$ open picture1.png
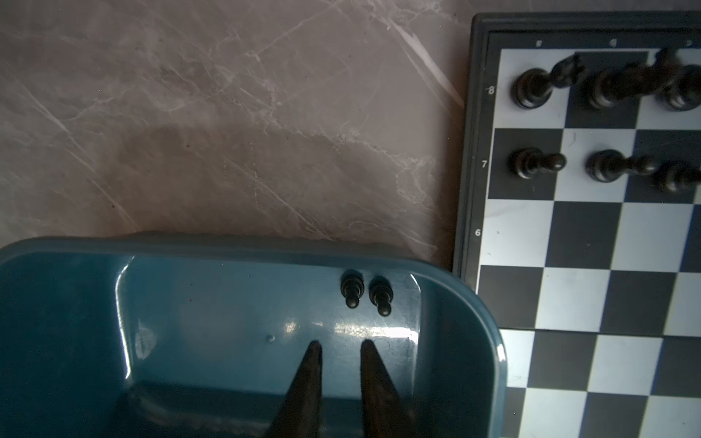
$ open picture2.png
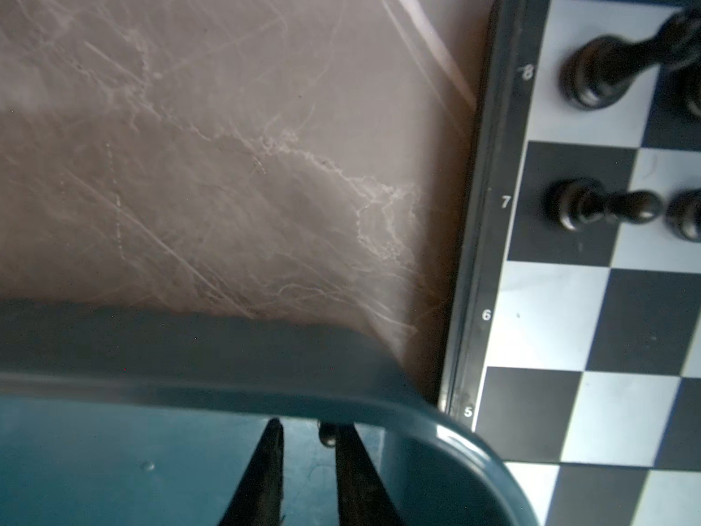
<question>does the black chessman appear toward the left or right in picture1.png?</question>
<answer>right</answer>
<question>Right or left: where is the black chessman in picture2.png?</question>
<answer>right</answer>
